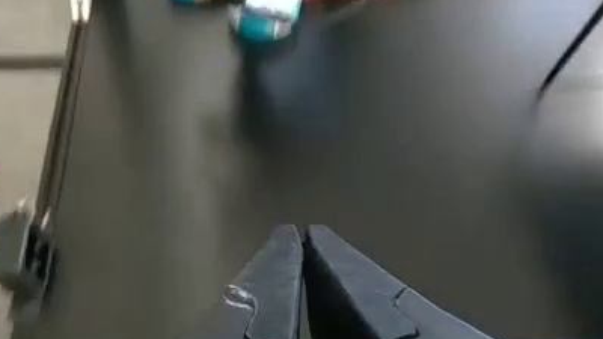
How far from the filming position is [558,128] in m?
0.53

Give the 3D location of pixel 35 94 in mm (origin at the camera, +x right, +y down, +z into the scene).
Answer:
(-840, -238, 1486)

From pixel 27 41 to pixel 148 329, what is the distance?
62.33 inches

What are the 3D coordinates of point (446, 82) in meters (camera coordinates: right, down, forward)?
(0.158, -0.096, 0.551)

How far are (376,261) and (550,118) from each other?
266mm

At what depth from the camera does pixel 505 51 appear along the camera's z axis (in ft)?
1.94

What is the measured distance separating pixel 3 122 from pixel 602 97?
4.916 ft

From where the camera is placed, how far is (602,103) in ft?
1.83

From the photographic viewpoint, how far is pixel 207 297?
1.269 feet

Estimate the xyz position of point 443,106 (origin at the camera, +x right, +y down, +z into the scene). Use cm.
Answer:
(14.9, -6.7, 53.0)

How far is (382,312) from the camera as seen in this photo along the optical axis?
2.70 inches

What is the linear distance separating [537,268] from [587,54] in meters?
0.31

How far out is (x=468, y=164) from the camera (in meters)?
0.49

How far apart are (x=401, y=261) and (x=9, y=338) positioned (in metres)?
0.32

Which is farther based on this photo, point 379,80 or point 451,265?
point 379,80

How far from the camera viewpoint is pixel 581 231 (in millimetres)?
460

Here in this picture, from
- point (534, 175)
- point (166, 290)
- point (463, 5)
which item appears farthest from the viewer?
point (463, 5)

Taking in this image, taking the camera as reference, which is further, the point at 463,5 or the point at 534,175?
the point at 463,5

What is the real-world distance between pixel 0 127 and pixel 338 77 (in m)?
1.28

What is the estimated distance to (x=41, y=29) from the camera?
164.2cm

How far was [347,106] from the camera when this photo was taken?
516 millimetres

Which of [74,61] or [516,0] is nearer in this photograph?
[74,61]

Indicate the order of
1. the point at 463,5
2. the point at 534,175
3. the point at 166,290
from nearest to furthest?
1. the point at 166,290
2. the point at 534,175
3. the point at 463,5
